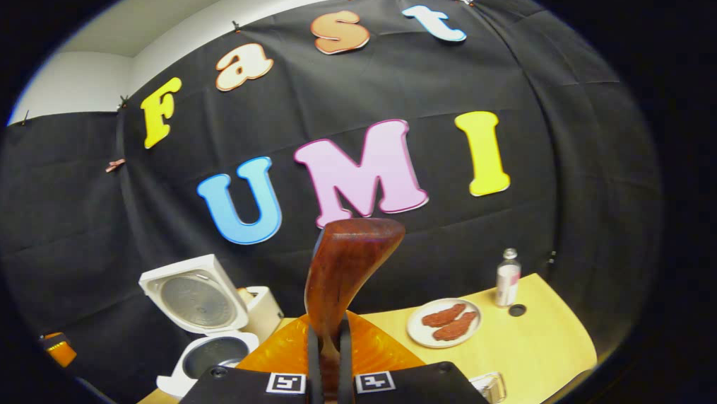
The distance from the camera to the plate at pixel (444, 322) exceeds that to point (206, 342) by 0.14 m.
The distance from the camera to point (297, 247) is 0.79 m.
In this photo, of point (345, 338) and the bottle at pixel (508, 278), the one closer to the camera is point (345, 338).
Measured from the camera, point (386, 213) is 0.73 m away.
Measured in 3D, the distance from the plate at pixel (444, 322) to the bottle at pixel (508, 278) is 0.22 m.
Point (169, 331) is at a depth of 0.66 m.
